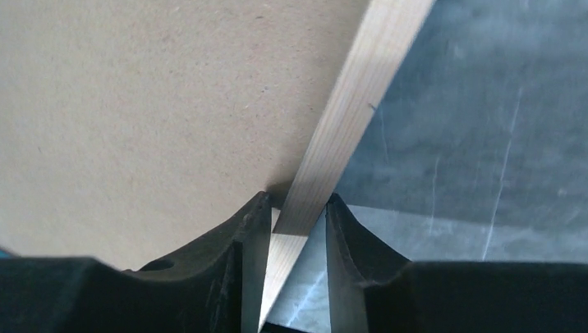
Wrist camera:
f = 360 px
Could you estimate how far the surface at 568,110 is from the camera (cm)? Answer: 10.5 cm.
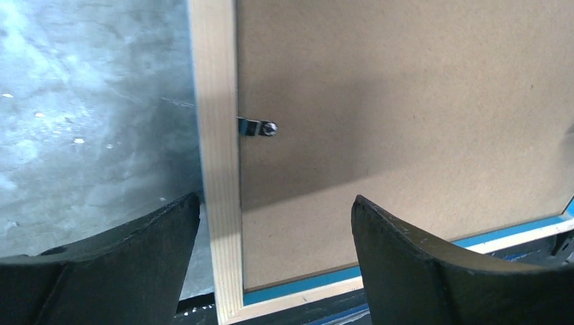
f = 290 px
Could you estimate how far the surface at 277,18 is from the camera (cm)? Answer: 11.7 cm.
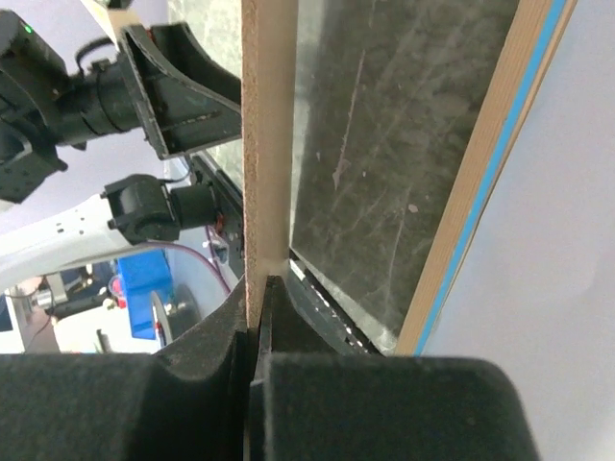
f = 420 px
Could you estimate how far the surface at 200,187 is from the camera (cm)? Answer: 58.9 cm.
